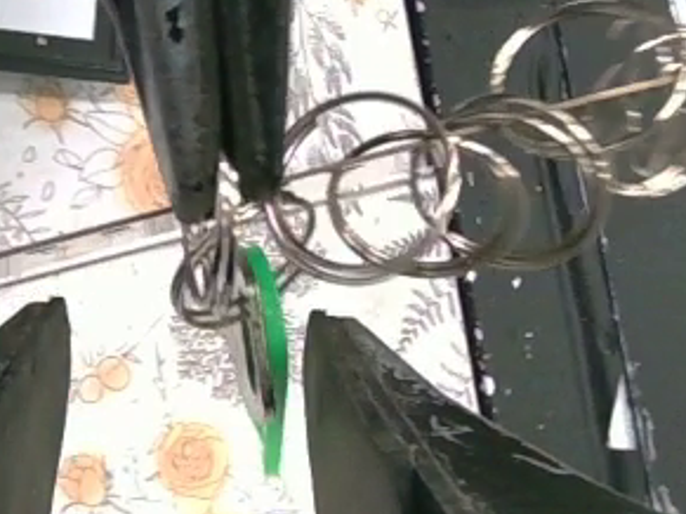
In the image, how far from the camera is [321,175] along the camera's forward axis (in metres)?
0.399

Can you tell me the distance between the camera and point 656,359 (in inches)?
17.19

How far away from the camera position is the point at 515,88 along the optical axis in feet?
1.431

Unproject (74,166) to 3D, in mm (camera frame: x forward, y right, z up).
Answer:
(371, -102, 34)

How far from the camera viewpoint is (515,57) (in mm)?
439

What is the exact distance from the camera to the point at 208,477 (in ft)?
1.217

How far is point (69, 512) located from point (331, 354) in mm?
255

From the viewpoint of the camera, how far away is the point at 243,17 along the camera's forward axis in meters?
0.101

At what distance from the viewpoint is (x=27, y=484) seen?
0.380ft

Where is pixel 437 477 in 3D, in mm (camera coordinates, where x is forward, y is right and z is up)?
(88, 7, -18)

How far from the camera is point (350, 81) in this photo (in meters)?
0.414

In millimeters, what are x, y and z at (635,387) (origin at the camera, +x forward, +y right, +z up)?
(432, 115, -52)

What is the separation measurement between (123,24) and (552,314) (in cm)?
33.6

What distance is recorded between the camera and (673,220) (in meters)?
0.451
